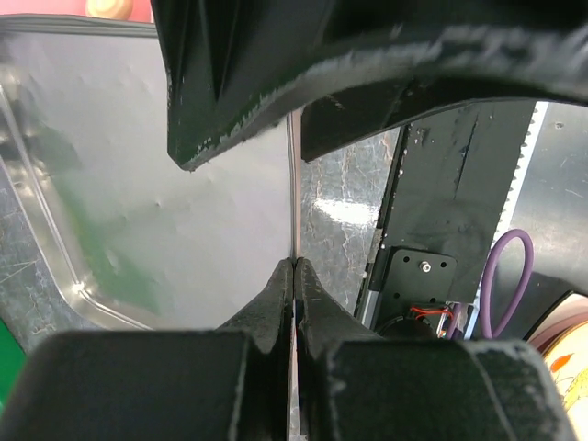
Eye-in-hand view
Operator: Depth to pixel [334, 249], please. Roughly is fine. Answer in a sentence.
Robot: Looking through the camera, pixel [334, 249] is about 36 cm away.
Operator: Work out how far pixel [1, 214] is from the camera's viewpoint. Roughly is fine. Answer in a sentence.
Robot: The depth of pixel [1, 214] is 32 cm.
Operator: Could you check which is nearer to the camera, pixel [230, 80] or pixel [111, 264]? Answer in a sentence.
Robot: Of the two, pixel [230, 80] and pixel [111, 264], the one nearest the camera is pixel [230, 80].
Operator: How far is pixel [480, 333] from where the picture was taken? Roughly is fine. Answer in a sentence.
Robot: Seen from the camera, pixel [480, 333] lies at a depth of 40 cm.
